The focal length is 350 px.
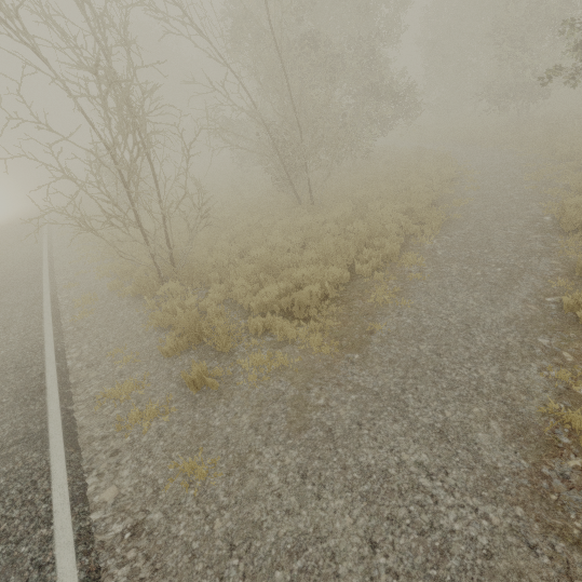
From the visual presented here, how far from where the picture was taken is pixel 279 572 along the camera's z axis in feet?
11.1

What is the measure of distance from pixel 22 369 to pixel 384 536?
7.20m

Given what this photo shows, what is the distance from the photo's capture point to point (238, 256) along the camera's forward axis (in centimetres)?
1104

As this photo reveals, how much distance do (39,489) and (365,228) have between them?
8.82 metres

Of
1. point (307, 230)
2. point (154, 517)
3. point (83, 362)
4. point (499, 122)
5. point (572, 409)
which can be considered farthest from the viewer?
point (499, 122)

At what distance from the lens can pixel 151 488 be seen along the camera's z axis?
440cm

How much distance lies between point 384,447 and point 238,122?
2233 centimetres

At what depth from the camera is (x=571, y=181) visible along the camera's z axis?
35.5ft

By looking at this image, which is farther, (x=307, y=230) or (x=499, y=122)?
(x=499, y=122)

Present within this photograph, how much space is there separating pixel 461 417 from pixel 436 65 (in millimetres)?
32878

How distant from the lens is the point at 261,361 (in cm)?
611

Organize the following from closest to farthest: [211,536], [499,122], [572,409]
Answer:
[211,536]
[572,409]
[499,122]

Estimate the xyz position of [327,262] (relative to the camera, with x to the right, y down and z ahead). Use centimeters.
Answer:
(101, -79, 942)

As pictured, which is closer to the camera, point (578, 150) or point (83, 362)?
point (83, 362)

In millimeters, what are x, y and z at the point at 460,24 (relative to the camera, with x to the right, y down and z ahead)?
(12723, -20026, 24757)

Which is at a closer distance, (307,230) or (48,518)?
(48,518)

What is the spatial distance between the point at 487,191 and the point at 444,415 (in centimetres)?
1086

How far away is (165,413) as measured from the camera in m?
5.43

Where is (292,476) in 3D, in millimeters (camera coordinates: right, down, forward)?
(17, 2178, 4183)

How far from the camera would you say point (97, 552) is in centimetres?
382

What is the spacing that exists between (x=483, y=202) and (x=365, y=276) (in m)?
6.35

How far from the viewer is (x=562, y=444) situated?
4083mm

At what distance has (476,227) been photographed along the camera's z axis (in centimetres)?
993
